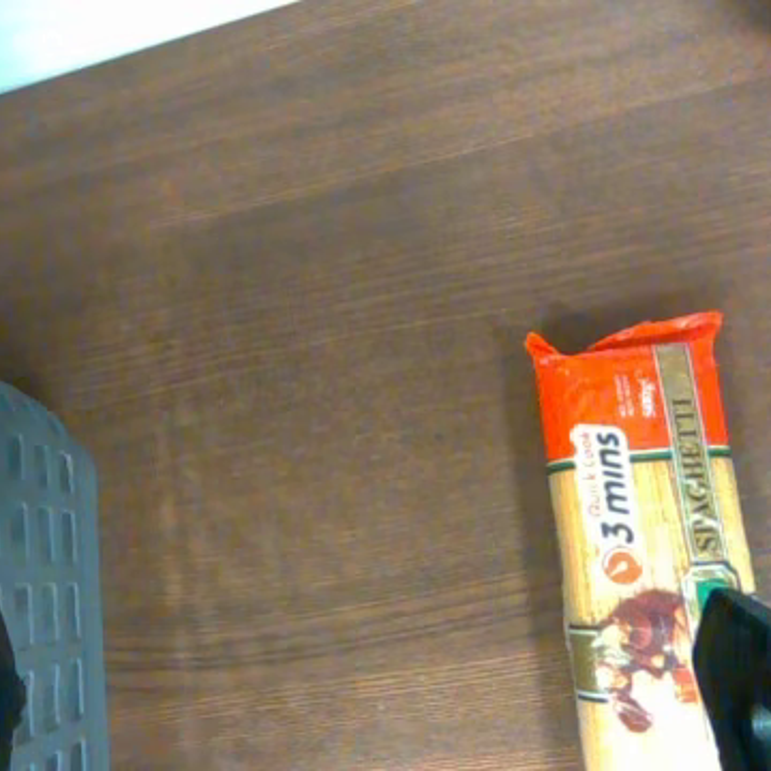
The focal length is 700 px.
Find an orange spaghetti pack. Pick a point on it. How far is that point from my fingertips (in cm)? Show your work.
Where the fingertips would meet: pixel (350, 633), depth: about 9.5 cm
Orange spaghetti pack: pixel (635, 420), depth: about 32.5 cm
Forward = object depth - fingertip depth = 32.5 - 9.5 = 23.0 cm
Right of the fingertips: about 13.1 cm
Down from the fingertips: about -1.8 cm
Distance = sqrt(forward^2 + right^2 + down^2) = sqrt(23.0^2 + 13.1^2 + (-1.8)^2) = 26.5 cm
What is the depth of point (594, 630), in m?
0.312
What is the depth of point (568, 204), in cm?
39.7
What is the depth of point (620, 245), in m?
0.385
